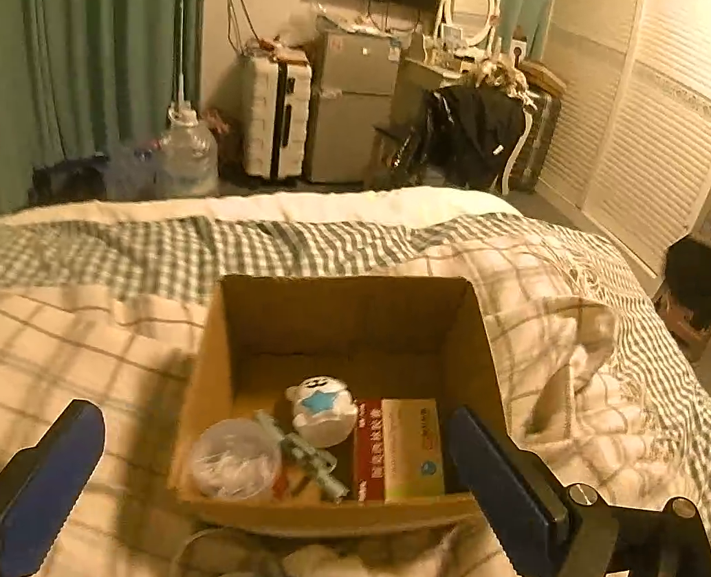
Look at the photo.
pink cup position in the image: pink cup not found
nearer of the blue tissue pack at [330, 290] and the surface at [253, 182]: not in frame
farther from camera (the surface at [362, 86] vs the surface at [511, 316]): the surface at [362, 86]
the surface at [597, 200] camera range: 2309 millimeters
